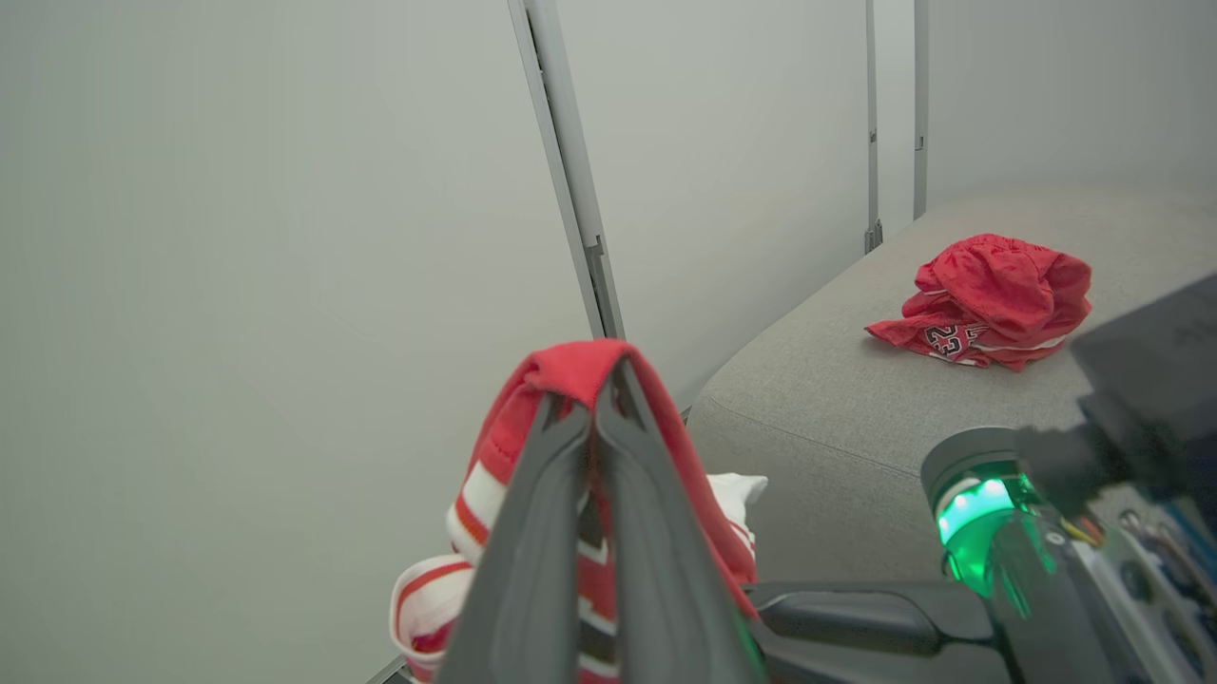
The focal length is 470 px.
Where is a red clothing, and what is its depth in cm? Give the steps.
Location: (999, 305)
Edges: (966, 363), (1000, 235)
Apparent size = sqrt((1000 - 966)^2 + (363 - 235)^2) = 132 px
Physical size ≈ 12.7 cm
Distance from the camera = focal length * physical size / apparent size = 470 * 12.7 / 132 = 45.2 cm
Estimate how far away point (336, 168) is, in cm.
50.2
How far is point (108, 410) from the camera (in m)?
0.402
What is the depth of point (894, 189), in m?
1.416
